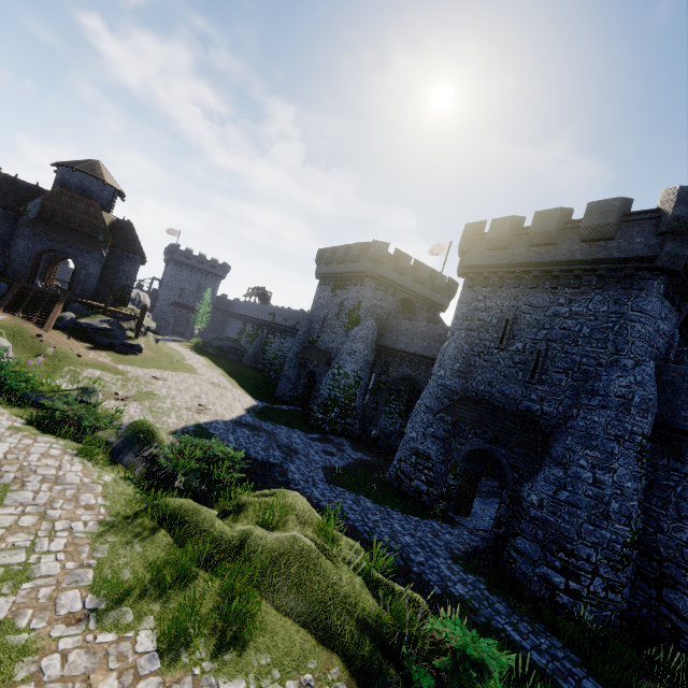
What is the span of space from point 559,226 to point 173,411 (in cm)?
2378

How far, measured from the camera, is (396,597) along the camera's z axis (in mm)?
6562

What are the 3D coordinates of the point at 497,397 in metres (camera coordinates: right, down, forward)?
(8.21, 2.85, 18.44)

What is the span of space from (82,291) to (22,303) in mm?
5563

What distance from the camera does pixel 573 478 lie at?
45.9ft

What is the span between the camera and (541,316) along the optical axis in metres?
17.6

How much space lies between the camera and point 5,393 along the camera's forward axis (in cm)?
1134

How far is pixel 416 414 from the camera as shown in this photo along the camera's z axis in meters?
21.3

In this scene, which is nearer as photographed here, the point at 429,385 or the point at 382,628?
the point at 382,628

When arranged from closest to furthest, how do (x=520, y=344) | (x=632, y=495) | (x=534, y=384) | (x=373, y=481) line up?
(x=632, y=495) < (x=534, y=384) < (x=520, y=344) < (x=373, y=481)

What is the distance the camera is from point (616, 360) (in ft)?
47.9

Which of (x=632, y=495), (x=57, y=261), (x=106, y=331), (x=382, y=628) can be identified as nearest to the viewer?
(x=382, y=628)

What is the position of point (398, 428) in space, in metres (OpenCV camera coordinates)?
(5.03, 7.82, 31.86)

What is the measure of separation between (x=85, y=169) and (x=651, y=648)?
50893mm

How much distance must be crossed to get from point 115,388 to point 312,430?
1402 centimetres

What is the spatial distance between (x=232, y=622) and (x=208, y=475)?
4.96m

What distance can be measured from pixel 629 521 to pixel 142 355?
36.8 m

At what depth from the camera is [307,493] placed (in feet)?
52.9

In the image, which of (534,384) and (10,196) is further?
(10,196)

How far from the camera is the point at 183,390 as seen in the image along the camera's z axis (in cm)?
2648

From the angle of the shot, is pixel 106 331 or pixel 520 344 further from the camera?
pixel 106 331

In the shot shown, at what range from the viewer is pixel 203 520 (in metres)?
7.23

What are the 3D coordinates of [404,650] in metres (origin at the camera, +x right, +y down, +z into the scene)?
(1.00, 5.06, 5.68)
